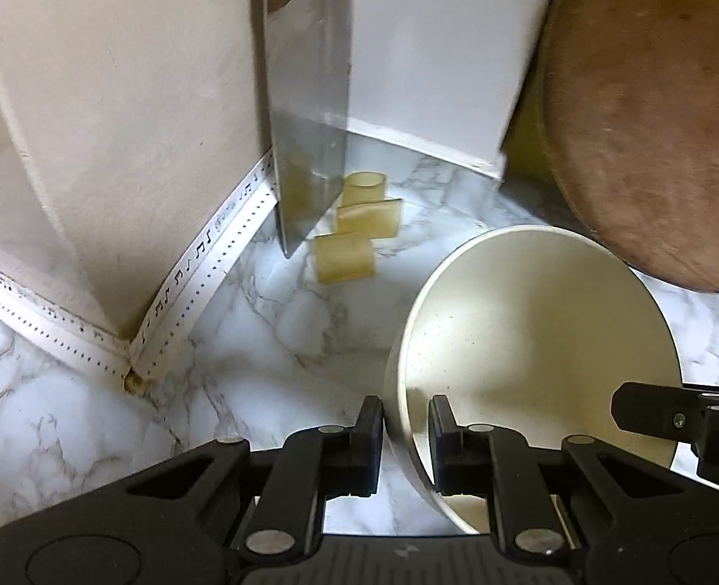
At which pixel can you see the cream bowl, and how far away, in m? (534, 342), 0.18 m
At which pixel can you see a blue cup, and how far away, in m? no blue cup in this image
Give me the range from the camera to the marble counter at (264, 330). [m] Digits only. 0.30
